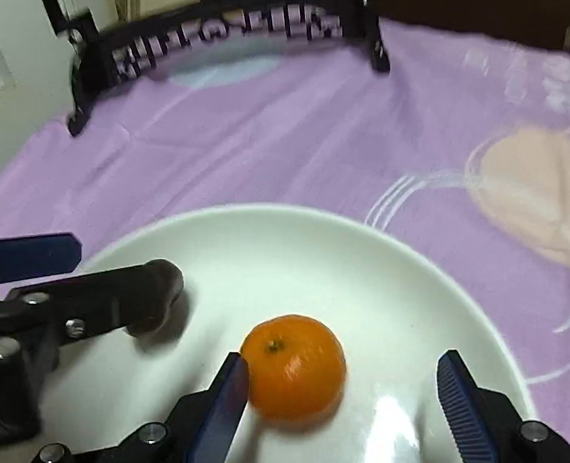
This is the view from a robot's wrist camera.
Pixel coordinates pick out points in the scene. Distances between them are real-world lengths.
Between the spot at pixel <415, 146> and the spot at pixel <567, 261>, the distance is 14.3 cm.
The spot at pixel <382, 369> and the spot at pixel <157, 110> are 36.1 cm apart.
Relative to the camera, the spot at pixel <567, 261> sits at a depth of 17.9 cm.
Behind the spot at pixel <99, 462>, at a greater camera distance, sits the spot at pixel <85, 30>, by 30.9 cm.
The range from the camera to the spot at pixel <415, 146> is 27.3 cm.
Relative to the camera, the spot at pixel <157, 110> sits at a depth of 39.2 cm.
Straight-line distance, the spot at pixel <560, 36> to the spot at pixel <85, 30>: 105.9 cm.
The range from the camera to the spot at pixel <560, 36> is 70.4 cm.
